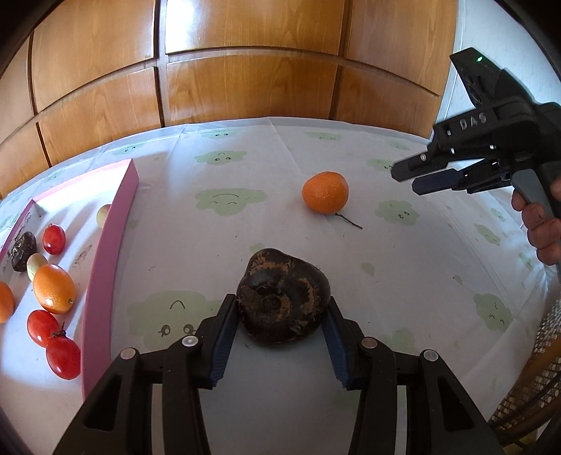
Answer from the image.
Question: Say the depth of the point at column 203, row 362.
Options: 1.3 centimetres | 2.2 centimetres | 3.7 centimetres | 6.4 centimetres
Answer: 6.4 centimetres

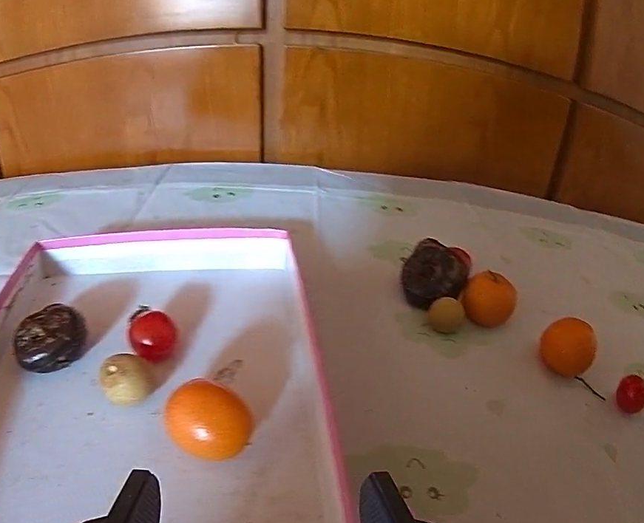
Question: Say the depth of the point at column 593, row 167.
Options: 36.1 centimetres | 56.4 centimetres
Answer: 56.4 centimetres

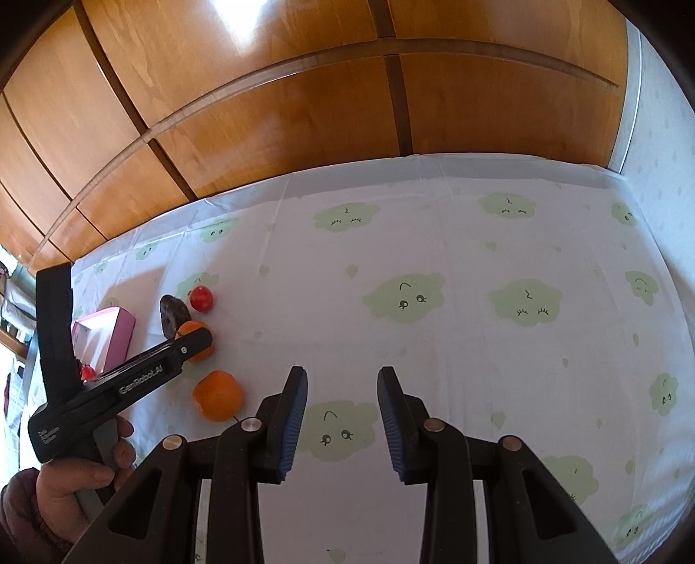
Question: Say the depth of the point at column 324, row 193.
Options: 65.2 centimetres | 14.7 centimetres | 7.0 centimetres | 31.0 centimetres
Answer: 31.0 centimetres

